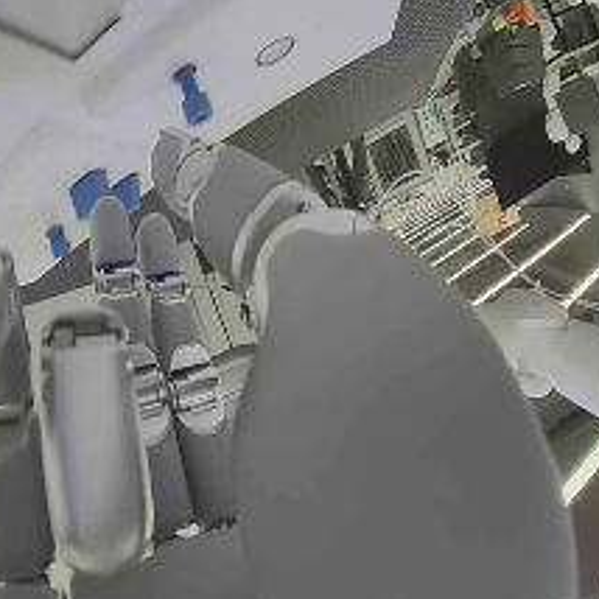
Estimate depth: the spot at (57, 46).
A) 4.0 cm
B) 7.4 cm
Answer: B) 7.4 cm
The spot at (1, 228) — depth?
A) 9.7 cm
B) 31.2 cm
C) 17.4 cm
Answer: C) 17.4 cm
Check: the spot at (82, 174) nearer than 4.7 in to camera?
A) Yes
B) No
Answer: B) No
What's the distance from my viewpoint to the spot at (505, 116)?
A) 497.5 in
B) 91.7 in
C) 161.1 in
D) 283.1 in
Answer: B) 91.7 in
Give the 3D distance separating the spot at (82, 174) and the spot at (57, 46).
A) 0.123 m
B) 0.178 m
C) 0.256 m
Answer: A) 0.123 m
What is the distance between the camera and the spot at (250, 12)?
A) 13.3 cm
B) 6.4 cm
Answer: A) 13.3 cm
